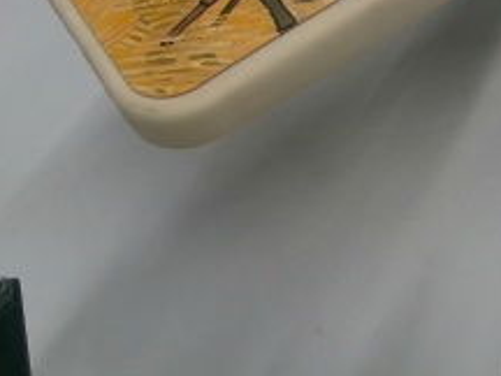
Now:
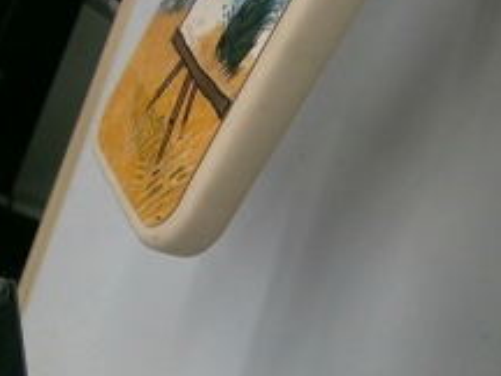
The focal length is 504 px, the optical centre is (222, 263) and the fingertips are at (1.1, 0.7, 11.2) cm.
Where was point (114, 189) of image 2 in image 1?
[76, 33]
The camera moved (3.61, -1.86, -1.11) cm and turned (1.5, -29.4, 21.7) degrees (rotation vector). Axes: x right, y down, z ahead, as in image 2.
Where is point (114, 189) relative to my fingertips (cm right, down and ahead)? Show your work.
Match in image 1: (76, 33)
Lens distortion: small
With the camera's turn undone = (76, 33) rotated by (-1.5, 29.4, -21.7) degrees = (266, 78)
Shift in x = 266 - 114 = 152 px
Pixels from centre = 266 - 222 = 44 px
Depth = (focal length * move right - pixels from centre * move ahead) / shift = (504 * 3.61 - 44 * (-1.11)) / 152 = (1819.44 - (-48.84)) / 152 = 1868.28 / 152 = 12.3 cm
Right of the camera = (x - centre x) * depth / focal length = (114 - 222) * 12.3 / 504 = -2.6 cm
Down from the camera = (y - centre y) * depth / focal length = (189 - 263) * 12.3 / 504 = -1.8 cm
From the fingertips = (right, down, depth) - fingertips = (-2.6, -1.8, 12.3) - (1.1, 0.7, 11.2) = (-3.7, -2.5, 1.1) cm
Between the fingers? no
